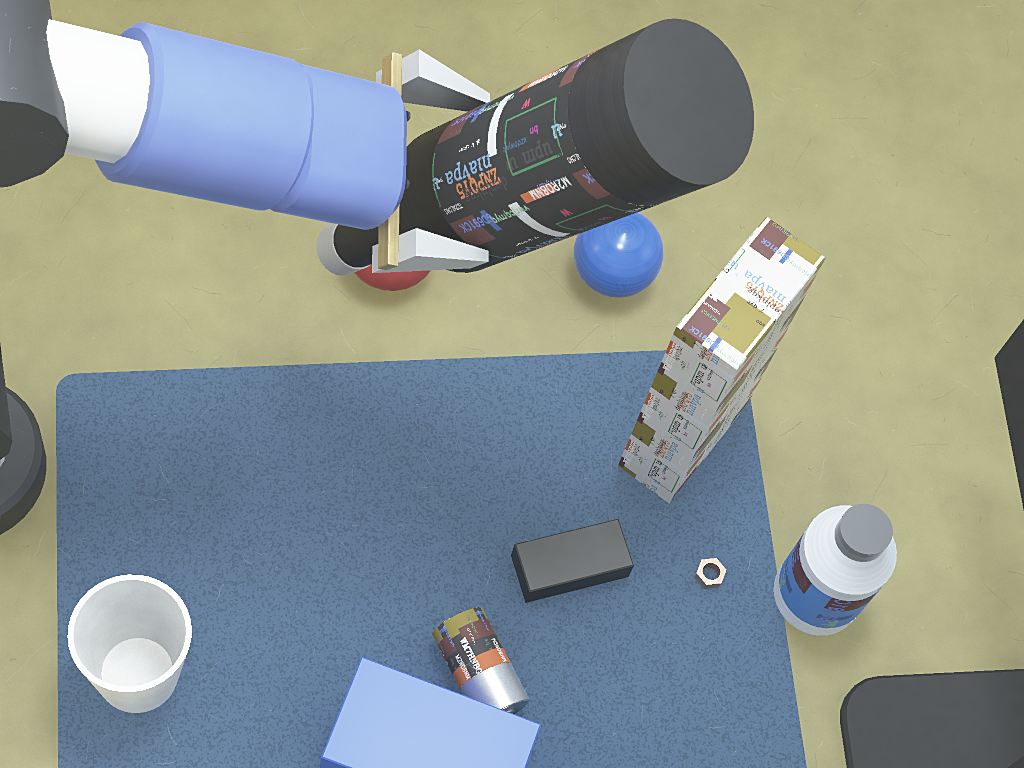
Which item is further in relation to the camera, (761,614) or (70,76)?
(761,614)

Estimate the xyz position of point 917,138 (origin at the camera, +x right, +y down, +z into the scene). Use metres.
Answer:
(0.274, -0.166, 1.401)

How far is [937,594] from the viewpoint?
126.7 centimetres

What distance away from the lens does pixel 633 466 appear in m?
1.262

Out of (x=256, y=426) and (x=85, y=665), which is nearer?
(x=85, y=665)

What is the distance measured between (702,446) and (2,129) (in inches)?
19.53

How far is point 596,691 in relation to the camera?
1.216 metres

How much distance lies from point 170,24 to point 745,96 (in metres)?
0.555

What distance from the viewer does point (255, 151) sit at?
0.926 m

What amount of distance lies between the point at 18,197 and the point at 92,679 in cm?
35.2

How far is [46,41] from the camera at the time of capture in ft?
2.874

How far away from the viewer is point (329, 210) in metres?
0.969

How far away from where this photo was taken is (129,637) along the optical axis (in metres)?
1.192

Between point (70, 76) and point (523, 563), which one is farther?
point (523, 563)

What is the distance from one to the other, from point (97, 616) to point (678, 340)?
1.163 ft

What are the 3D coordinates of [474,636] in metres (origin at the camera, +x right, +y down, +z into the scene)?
(-0.021, 0.144, 1.187)

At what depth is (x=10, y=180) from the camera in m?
0.899
